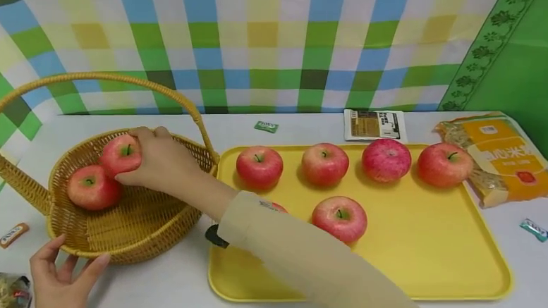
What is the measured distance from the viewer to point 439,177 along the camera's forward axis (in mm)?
566

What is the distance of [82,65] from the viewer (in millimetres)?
636

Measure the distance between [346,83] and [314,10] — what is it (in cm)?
18.2

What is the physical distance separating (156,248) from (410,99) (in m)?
0.599

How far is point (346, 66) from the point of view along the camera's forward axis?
0.635 metres

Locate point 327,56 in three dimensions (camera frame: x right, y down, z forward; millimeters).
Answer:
(99, -203, 624)

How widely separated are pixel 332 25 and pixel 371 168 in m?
0.280

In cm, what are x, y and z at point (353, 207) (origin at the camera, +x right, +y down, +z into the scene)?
(11.7, 8.7, 49.3)

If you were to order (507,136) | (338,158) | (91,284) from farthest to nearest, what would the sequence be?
1. (507,136)
2. (338,158)
3. (91,284)

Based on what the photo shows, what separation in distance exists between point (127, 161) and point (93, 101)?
32.4 cm

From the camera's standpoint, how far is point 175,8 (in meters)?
0.548

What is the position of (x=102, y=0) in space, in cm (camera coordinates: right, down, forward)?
(-28.5, -28.4, 53.4)

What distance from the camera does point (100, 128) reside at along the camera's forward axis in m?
0.818

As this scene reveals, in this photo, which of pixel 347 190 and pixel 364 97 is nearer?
pixel 347 190

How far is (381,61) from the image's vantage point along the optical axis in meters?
0.632

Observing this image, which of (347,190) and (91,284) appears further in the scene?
(347,190)

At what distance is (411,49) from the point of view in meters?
0.624

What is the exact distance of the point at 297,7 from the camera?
54.3 cm

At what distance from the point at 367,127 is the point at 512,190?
26.6 cm

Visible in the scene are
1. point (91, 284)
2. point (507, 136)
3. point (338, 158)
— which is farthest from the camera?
point (507, 136)

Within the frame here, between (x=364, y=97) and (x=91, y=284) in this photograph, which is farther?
(x=364, y=97)

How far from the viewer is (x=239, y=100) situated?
0.723 metres

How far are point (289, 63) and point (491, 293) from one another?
1.678 feet
